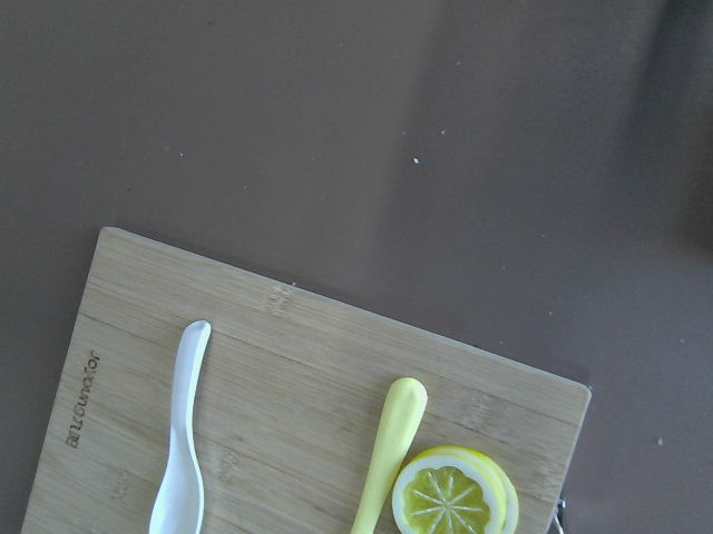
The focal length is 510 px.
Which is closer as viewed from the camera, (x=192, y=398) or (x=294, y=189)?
(x=192, y=398)

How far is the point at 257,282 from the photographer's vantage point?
1.069 ft

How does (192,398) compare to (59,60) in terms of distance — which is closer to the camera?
(192,398)

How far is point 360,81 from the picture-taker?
0.329 m

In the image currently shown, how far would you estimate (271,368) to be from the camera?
0.320 m

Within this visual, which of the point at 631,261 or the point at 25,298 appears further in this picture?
the point at 25,298

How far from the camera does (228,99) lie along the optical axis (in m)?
0.355

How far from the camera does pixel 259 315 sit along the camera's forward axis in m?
0.324

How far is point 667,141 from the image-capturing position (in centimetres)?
28.0

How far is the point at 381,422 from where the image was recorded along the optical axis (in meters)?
0.293

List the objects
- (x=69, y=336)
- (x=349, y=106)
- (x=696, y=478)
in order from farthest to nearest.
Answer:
(x=69, y=336), (x=349, y=106), (x=696, y=478)

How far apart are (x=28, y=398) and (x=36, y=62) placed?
0.860ft

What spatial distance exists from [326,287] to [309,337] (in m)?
0.035

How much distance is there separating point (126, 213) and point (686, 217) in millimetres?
359

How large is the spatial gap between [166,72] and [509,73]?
238 mm

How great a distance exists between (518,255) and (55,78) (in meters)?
0.369

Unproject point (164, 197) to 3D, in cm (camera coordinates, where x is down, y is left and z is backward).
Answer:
(-4.8, 13.8, -36.7)

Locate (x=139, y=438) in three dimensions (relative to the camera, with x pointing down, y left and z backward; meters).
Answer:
(0.116, 0.146, -0.343)

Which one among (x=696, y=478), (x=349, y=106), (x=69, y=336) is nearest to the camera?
(x=696, y=478)

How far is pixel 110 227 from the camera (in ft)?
1.191

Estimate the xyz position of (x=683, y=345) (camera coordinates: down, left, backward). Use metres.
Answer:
(0.043, -0.174, -0.275)

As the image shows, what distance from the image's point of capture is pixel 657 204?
0.919ft

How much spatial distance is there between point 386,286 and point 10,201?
1.019 ft
